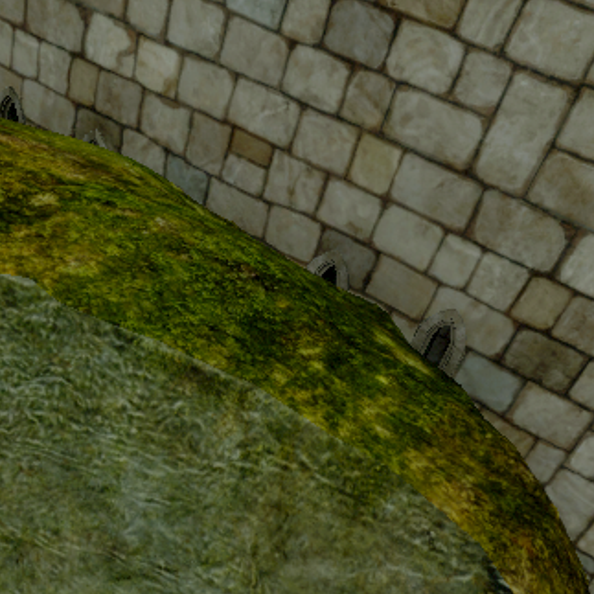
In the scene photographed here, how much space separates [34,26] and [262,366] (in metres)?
4.44

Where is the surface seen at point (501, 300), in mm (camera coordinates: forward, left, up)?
(3916, -1376, -36)

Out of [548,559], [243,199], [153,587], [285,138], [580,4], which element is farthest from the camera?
[243,199]

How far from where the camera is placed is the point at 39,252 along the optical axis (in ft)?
6.22

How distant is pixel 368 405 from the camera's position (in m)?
1.76

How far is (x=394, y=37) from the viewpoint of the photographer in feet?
12.2

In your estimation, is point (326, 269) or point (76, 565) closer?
point (76, 565)

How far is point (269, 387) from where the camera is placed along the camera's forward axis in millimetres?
1694

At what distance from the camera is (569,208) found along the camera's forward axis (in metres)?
3.56

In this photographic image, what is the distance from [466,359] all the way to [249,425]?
9.36 feet

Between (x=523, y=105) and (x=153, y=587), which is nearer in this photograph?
(x=153, y=587)

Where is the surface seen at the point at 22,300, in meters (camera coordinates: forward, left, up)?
(1.78, 0.81, -0.02)

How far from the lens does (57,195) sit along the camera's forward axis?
86.2 inches

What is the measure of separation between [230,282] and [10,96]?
430 cm

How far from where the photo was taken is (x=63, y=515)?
1.77 metres

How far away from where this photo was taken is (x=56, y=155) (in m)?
2.81

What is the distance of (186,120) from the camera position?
4595 millimetres

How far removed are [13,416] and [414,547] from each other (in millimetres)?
1238

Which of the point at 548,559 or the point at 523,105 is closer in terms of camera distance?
the point at 548,559

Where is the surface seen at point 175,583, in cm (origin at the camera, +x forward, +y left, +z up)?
(169, 36, -85)

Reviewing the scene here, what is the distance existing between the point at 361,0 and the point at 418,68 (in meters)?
0.54

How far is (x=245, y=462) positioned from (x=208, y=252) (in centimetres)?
83

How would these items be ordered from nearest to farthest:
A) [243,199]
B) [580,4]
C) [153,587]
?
[153,587], [580,4], [243,199]
